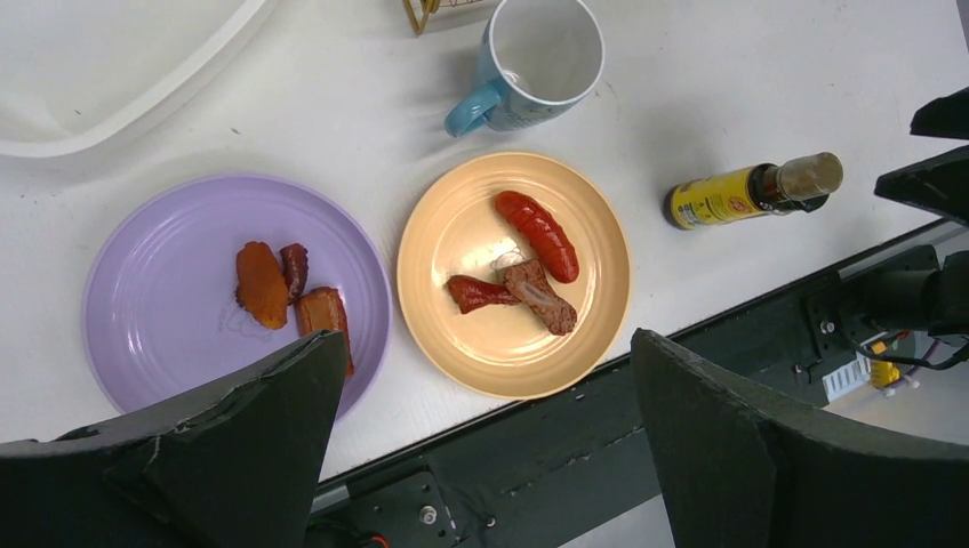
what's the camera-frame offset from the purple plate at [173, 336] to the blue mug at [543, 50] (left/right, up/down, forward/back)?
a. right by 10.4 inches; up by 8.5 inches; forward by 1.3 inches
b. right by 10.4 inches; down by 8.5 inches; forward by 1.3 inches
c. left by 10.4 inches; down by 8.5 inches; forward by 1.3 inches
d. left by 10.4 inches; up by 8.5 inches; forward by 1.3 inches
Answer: a
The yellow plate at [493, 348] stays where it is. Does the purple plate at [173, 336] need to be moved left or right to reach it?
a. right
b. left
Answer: a
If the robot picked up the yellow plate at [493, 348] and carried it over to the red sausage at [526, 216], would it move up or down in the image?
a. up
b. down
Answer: a
